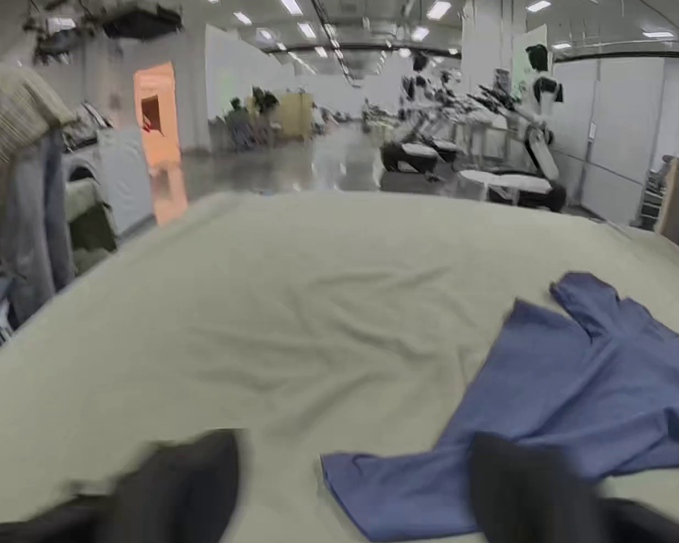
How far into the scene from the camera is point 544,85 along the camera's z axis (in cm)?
185.5

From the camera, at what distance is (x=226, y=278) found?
0.534 meters

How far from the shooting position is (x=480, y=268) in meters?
0.563

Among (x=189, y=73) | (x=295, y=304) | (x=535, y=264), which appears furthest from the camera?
(x=189, y=73)

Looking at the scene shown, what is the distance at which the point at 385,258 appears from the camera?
1.944 feet

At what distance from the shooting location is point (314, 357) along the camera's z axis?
36.0 centimetres

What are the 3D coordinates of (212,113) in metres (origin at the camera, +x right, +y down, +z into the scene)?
(-2.839, -3.555, 6.102)

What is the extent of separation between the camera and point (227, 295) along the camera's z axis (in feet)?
1.584

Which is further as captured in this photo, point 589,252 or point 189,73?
point 189,73

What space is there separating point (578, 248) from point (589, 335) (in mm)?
452

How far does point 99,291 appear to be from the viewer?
1.664 feet

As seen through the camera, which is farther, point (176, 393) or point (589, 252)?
point (589, 252)

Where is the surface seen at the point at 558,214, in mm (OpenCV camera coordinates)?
(834, -236, 993)

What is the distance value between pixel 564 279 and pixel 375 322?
0.400 m

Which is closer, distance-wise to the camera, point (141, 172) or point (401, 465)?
point (401, 465)

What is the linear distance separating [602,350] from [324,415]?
0.385 m

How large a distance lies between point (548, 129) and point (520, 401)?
286.2 centimetres

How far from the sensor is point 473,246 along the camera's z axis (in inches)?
25.80

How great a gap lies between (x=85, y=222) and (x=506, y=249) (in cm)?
192.0

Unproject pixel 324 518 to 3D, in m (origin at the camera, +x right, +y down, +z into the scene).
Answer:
(-0.014, 0.194, 0.195)

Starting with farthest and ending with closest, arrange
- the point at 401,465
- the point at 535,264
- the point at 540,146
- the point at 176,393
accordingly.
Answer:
the point at 540,146, the point at 535,264, the point at 176,393, the point at 401,465

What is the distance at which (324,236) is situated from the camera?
693mm

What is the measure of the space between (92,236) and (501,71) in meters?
6.403
